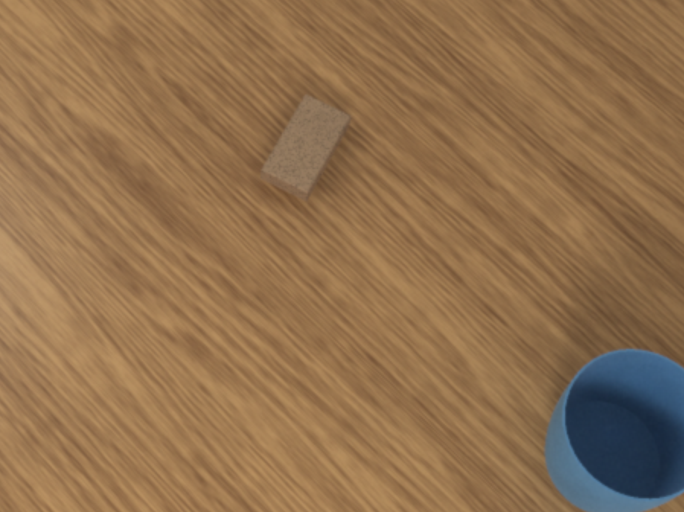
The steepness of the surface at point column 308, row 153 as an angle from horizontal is 0 deg.
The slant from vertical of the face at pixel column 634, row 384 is 6 deg.
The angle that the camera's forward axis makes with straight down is 21 deg.
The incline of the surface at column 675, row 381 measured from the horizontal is 88 deg.
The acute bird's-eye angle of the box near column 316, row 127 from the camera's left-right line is 63 deg.
